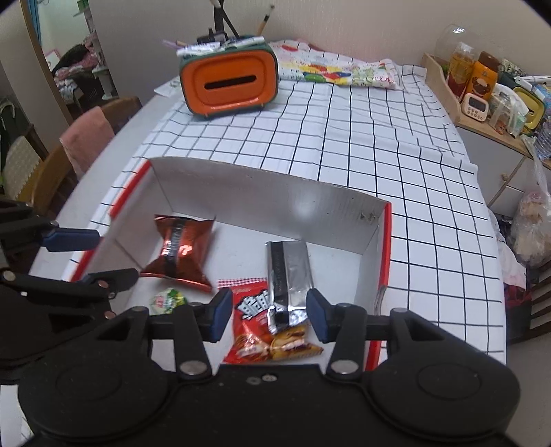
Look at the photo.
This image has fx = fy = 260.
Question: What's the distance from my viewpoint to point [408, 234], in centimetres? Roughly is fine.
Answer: Maybe 33 centimetres.

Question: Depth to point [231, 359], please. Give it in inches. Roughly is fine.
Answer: 9 inches from the camera.

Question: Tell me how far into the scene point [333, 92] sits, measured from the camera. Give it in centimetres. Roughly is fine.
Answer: Approximately 54 centimetres.

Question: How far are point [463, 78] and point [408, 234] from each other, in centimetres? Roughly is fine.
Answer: Straight line: 55 centimetres.

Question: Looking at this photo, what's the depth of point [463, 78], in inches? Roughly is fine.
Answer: Close to 18 inches.

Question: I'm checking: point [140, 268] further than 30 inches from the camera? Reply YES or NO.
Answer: NO.

